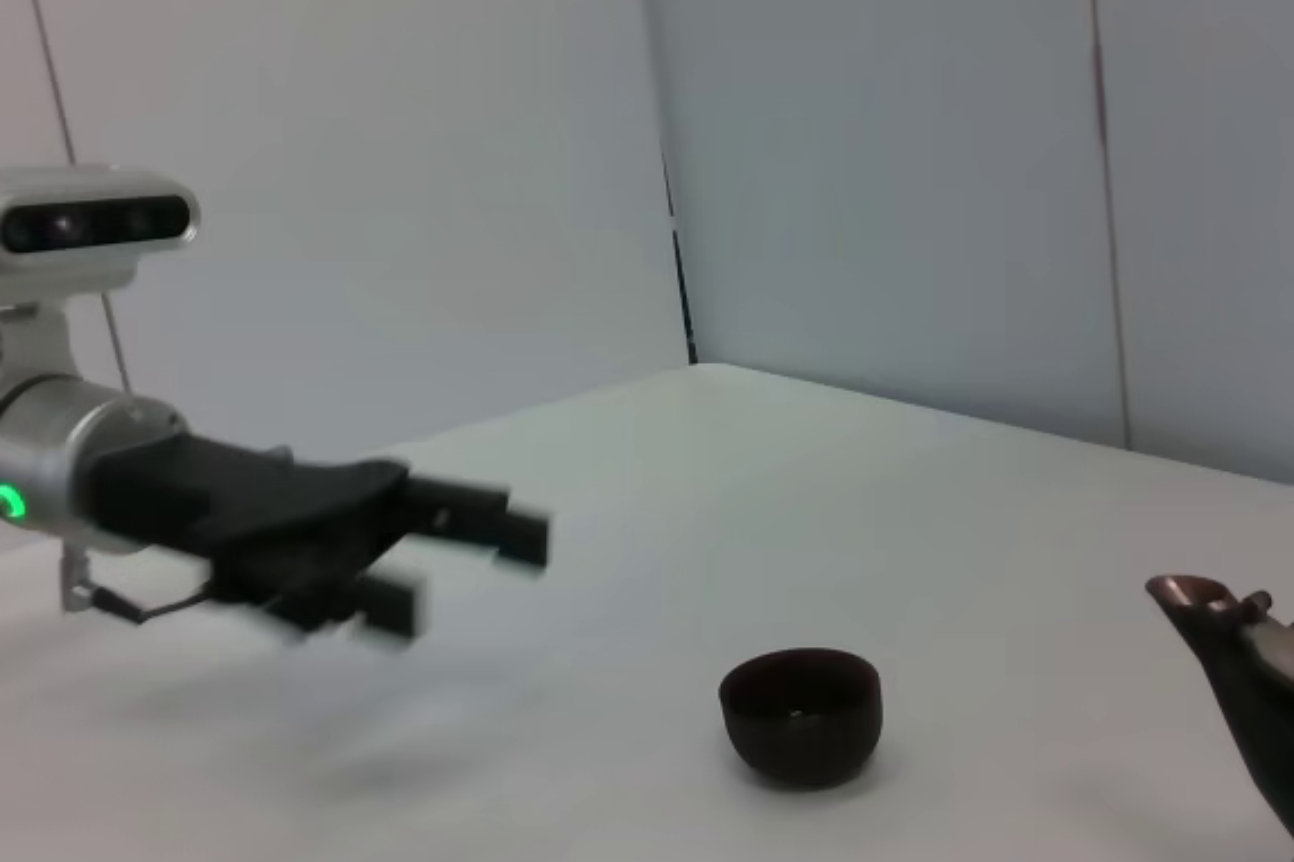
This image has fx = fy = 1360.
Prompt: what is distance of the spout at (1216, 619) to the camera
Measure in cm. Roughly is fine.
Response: roughly 29 centimeters

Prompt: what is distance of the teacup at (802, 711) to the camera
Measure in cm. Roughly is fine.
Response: roughly 46 centimeters

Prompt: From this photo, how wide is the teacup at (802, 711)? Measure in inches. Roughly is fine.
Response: roughly 2 inches

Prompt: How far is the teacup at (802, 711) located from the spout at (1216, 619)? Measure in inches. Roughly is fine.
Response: roughly 7 inches

